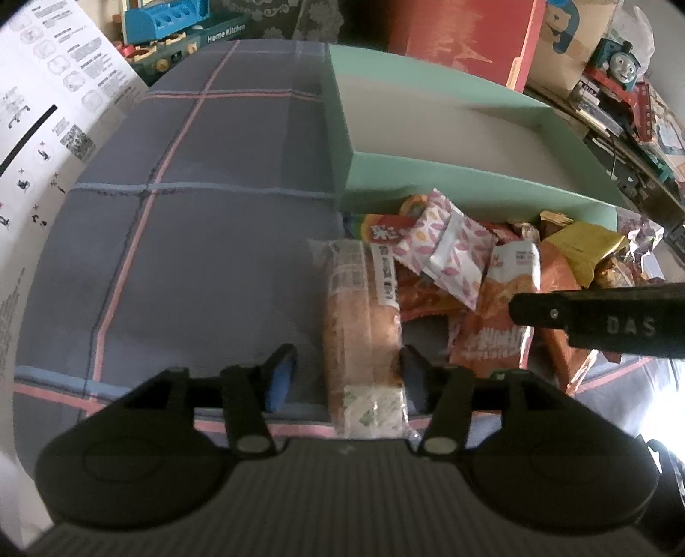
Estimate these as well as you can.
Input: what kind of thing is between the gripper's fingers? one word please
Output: packet
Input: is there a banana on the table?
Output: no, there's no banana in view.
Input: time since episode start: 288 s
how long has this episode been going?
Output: it's been going for 288 seconds.
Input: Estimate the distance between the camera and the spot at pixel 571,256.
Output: 224 mm.
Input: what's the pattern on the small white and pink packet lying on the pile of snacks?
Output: little pink and orange leaf shapes
